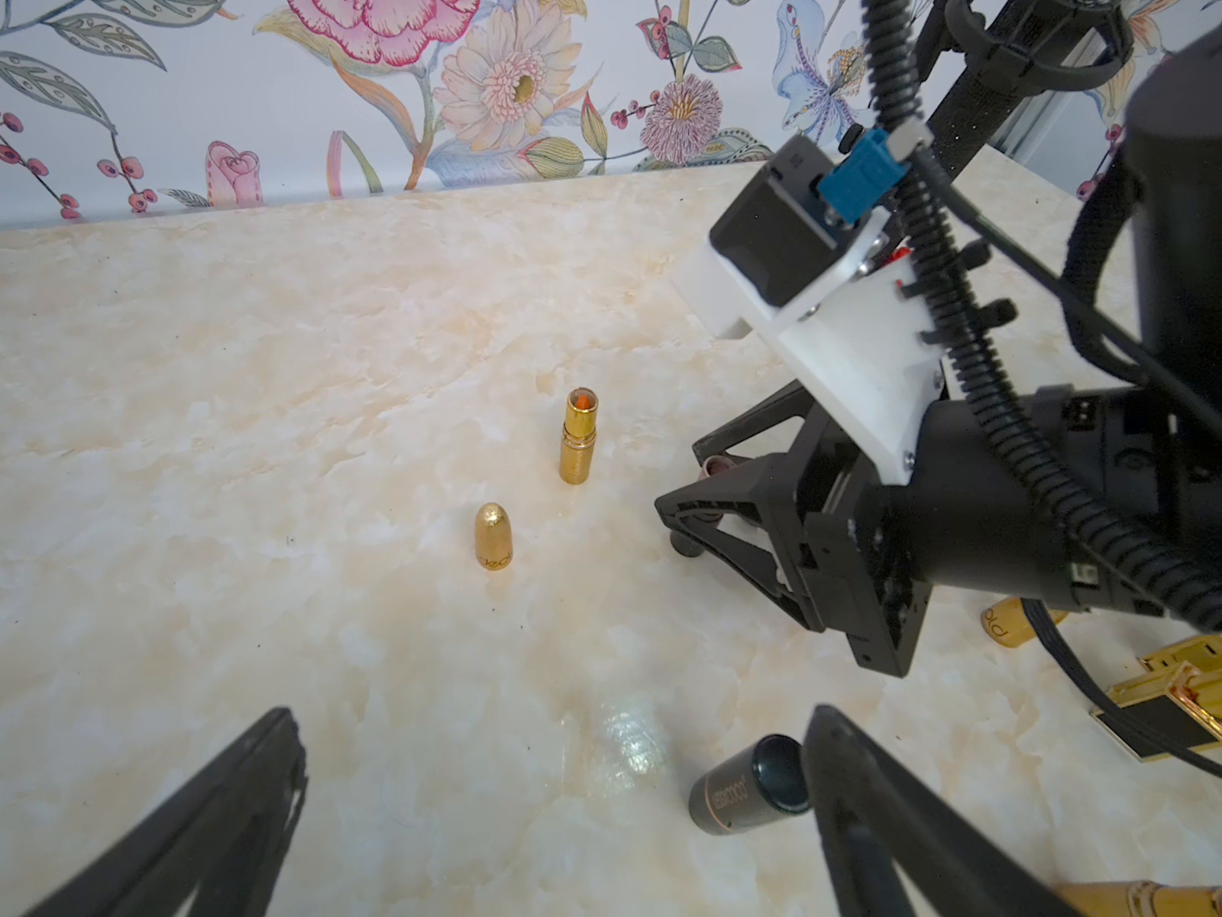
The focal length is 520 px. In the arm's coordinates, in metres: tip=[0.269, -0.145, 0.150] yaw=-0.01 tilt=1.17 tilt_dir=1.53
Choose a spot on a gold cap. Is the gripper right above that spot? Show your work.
Gold cap: at (493, 523)
Going straight down, the gripper lands at: (532, 826)
Error right in the picture ≈ -0.023 m
Error up in the picture ≈ 0.108 m
Picture right, in the arm's axes = (cos(yaw), sin(yaw)) = (cos(-0.01), sin(-0.01)) = (1.000, -0.010)
Picture up, in the arm's axes = (-sin(yaw), cos(yaw)) = (0.010, 1.000)
Move = error right · picture right + error up · picture up = -0.023 · (1.000, -0.010) + 0.108 · (0.010, 1.000) = (-0.022, 0.108) m
New position = tip + move = (0.269, -0.145) + (-0.022, 0.108) = (0.247, -0.037) m
Distance to move = √((-0.022)² + 0.108²) = 0.110 m
Lined up (within 0.02 m)? 0.110 ≥ 0.02, so no
